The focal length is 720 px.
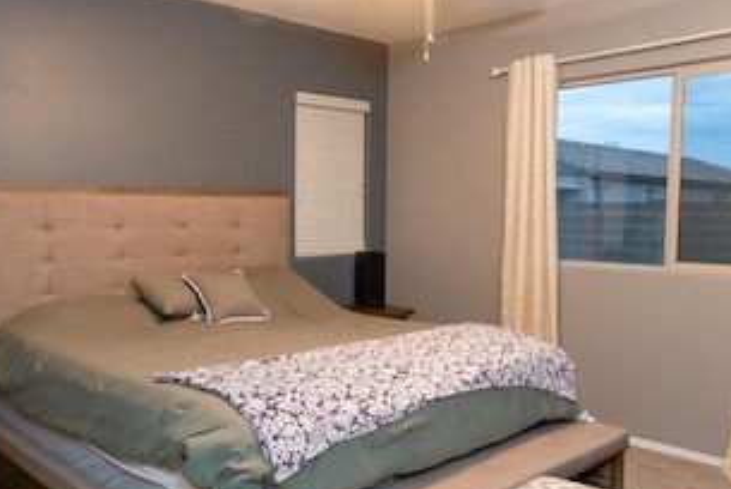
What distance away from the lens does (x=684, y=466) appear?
365cm

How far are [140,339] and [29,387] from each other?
0.45 metres

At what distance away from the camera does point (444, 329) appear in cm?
303

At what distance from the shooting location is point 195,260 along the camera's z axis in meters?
3.83

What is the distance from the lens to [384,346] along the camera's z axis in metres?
2.65

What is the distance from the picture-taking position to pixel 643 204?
4.03m

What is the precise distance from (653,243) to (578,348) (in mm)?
712

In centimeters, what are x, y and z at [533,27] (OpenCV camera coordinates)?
(95, -125, 428)

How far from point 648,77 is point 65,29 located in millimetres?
3000

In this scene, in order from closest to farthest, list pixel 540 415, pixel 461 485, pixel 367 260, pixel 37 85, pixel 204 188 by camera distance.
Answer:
pixel 461 485 < pixel 540 415 < pixel 37 85 < pixel 204 188 < pixel 367 260

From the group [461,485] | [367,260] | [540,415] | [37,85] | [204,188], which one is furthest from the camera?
[367,260]

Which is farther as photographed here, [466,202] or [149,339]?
[466,202]

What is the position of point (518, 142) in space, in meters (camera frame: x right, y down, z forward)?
(0.87, -0.58, 4.25)

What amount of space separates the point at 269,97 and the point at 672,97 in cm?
222

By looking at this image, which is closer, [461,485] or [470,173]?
[461,485]

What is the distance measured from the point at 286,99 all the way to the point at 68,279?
1787 millimetres

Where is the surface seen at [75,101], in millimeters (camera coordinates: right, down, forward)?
(-1441, -702, 3477)

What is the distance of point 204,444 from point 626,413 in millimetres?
2921

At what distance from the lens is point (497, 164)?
4.47 metres

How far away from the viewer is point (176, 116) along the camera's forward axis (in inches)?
153

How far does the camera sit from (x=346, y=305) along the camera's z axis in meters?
4.82

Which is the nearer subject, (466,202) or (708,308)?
(708,308)

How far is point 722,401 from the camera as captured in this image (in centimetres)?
365
